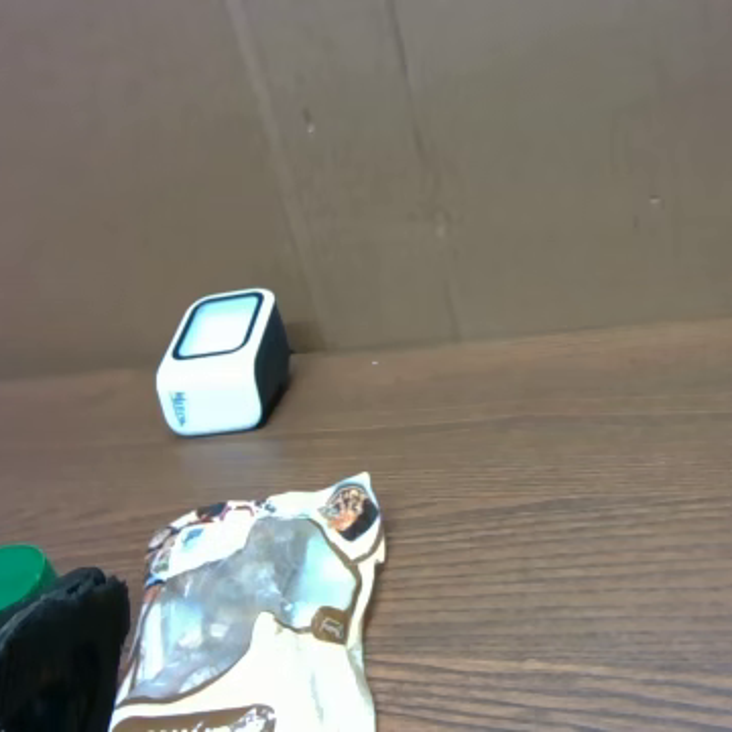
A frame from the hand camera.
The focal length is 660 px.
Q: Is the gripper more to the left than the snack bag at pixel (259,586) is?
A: no
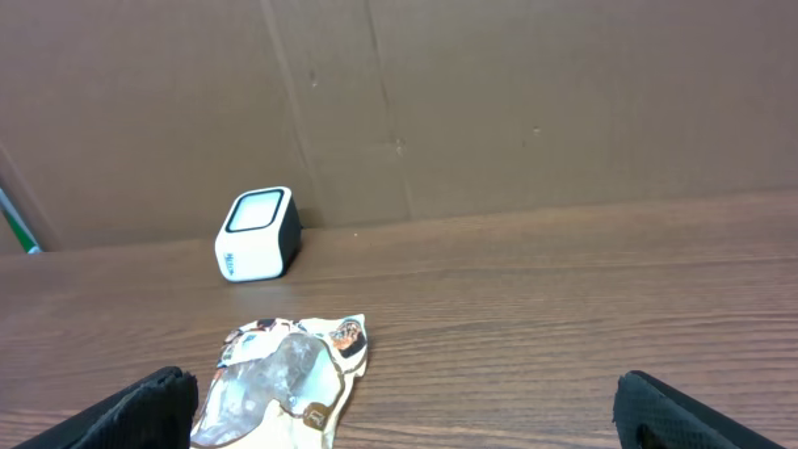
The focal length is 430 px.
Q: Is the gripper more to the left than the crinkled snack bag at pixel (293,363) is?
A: no
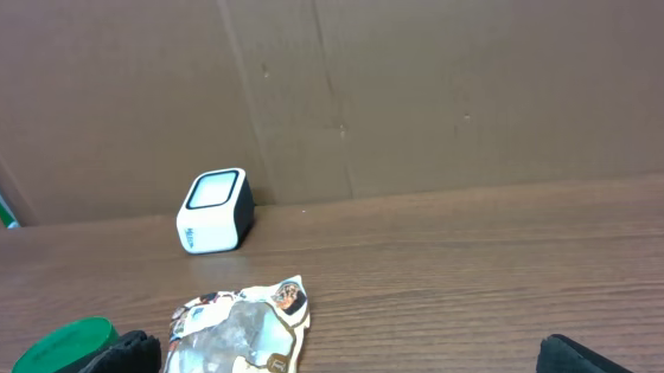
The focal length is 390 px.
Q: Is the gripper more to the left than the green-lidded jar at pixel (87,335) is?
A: no
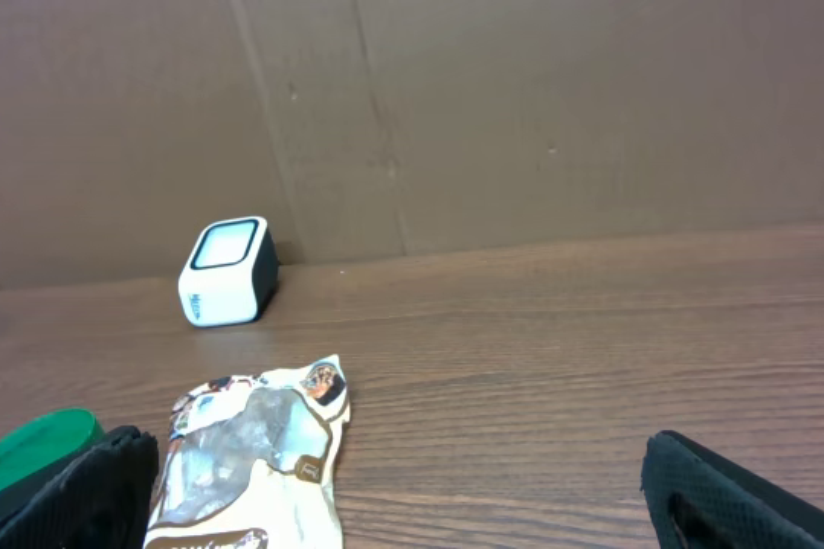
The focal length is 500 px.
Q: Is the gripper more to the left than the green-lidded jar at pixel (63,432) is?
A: no
